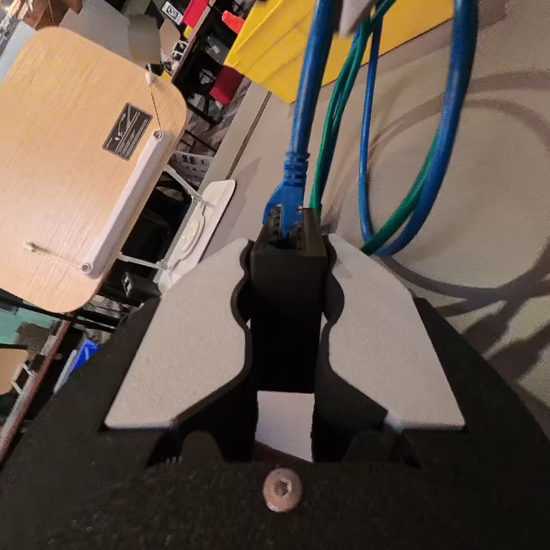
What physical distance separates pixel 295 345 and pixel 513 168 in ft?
0.497

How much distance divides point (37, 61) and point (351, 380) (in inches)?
22.76

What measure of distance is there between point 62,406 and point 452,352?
0.280ft

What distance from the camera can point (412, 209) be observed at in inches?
4.99

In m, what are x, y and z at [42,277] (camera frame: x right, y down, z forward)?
(-0.301, 0.003, 0.434)

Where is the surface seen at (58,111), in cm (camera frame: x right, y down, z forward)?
(-28.4, -21.7, 43.4)

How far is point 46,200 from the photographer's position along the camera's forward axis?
0.434 meters

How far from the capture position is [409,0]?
24.7cm

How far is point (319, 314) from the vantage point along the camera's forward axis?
10.5 cm

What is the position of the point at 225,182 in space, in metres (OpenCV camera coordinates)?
(-0.081, -0.158, 0.549)

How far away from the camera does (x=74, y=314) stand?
217.4 centimetres

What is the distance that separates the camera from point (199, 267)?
0.350 feet

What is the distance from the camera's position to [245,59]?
39.7 centimetres

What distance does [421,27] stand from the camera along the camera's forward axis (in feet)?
0.872

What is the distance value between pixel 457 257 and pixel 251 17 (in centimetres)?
44.5

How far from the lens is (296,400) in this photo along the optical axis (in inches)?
8.79

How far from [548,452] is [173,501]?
6.4cm
